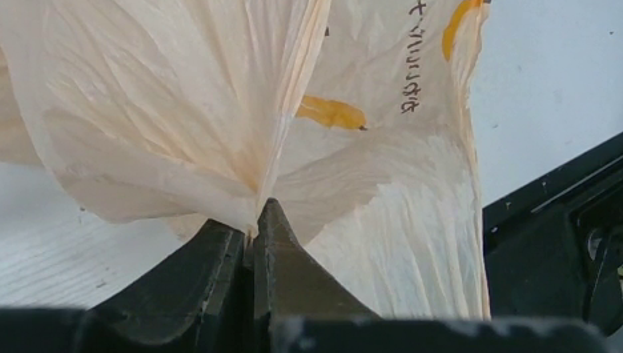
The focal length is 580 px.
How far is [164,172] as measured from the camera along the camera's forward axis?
0.419ft

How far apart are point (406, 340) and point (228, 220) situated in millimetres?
90

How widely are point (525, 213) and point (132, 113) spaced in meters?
0.422

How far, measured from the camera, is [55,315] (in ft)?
0.107

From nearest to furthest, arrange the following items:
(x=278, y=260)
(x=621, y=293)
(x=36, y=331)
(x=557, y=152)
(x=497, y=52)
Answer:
1. (x=36, y=331)
2. (x=278, y=260)
3. (x=497, y=52)
4. (x=557, y=152)
5. (x=621, y=293)

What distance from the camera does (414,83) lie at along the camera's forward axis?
0.308 m

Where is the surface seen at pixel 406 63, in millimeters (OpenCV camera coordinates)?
(49, -59, 301)

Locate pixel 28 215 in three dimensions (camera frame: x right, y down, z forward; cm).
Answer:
(-14.0, 1.9, 27.6)

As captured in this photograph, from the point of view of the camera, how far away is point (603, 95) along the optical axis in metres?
0.551

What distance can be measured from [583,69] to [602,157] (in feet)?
0.277

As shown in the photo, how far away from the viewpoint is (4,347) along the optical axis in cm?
3.1

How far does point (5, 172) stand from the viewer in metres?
0.269

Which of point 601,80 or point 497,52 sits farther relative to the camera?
point 601,80

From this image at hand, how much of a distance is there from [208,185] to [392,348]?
3.84 inches

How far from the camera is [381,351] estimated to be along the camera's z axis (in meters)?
0.032

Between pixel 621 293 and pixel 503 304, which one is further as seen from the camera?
pixel 621 293

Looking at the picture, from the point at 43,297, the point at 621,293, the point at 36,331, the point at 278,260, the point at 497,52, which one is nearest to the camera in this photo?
the point at 36,331

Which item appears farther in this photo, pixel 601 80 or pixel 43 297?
pixel 601 80

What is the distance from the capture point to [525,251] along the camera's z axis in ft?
1.602

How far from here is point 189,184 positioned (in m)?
0.126

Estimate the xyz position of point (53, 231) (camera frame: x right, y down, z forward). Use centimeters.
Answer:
(-13.0, 2.7, 28.3)

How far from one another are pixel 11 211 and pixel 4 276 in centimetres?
3.1

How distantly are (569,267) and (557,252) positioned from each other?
22 mm
